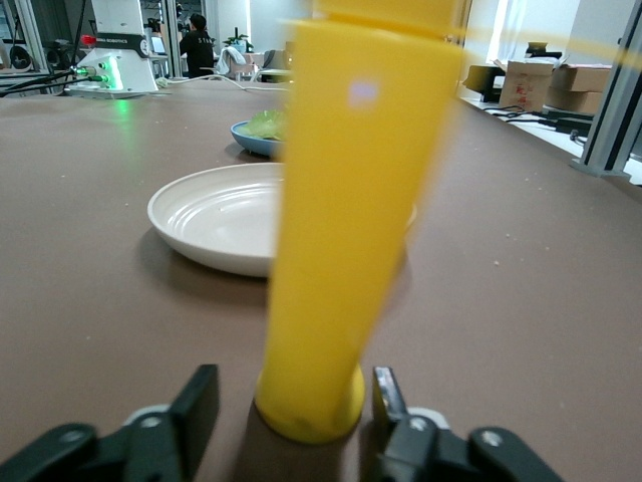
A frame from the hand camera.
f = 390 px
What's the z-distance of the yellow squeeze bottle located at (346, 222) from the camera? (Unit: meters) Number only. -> 0.096
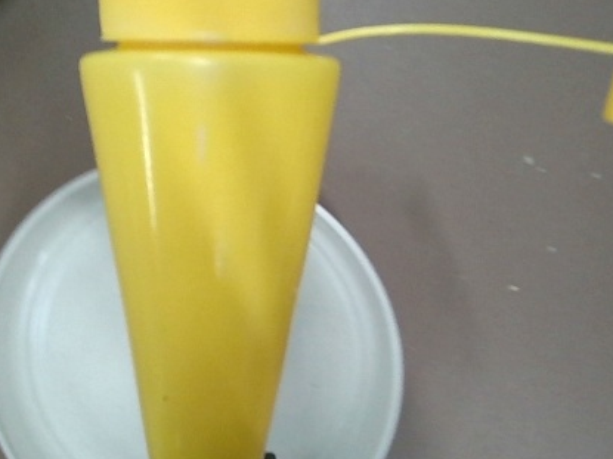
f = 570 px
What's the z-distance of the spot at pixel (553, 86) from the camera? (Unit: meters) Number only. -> 0.266
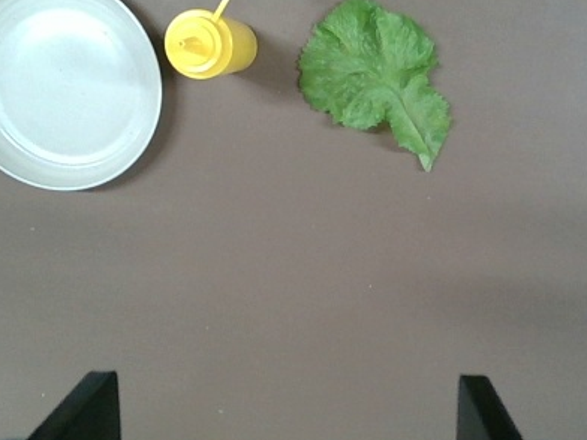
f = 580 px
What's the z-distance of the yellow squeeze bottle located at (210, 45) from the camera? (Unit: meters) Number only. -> 0.385
